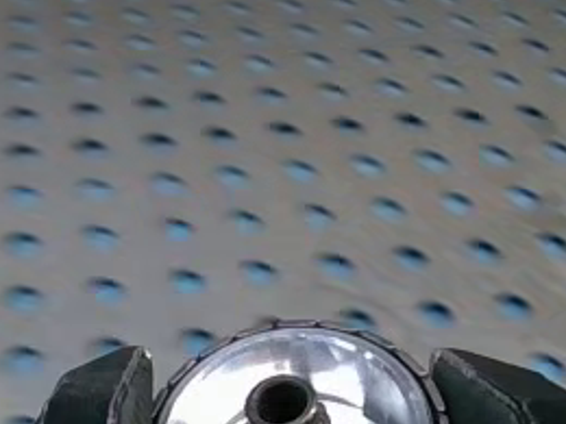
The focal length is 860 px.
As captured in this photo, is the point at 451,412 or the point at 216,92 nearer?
the point at 451,412

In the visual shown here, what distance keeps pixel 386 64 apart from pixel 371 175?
0.161 feet

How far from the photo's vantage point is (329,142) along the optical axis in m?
0.21

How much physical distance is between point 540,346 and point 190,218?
7.5 centimetres

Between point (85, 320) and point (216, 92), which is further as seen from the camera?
point (216, 92)

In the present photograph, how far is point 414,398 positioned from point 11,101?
152 mm

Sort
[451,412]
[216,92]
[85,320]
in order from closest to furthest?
[451,412]
[85,320]
[216,92]

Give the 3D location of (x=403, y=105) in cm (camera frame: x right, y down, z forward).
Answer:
(3.0, -2.6, 22.5)

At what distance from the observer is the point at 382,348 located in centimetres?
10.0

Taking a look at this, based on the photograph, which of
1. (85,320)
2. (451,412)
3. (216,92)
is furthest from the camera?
(216,92)

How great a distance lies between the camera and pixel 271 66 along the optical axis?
0.768ft

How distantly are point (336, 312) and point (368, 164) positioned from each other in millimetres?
49

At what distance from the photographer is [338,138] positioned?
21.2 cm

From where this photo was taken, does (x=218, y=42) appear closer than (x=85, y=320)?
No

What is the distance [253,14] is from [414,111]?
6.0cm

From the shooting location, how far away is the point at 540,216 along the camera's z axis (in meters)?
0.20

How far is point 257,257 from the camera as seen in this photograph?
17.8cm

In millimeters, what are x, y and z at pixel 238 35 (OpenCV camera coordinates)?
(-13, -48, 245)

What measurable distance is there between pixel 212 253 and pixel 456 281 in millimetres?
49

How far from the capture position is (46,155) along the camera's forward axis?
0.650 feet

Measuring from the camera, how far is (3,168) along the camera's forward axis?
0.19 meters

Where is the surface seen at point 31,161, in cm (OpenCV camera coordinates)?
(-5.8, -1.1, 19.6)

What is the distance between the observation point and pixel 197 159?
0.20m
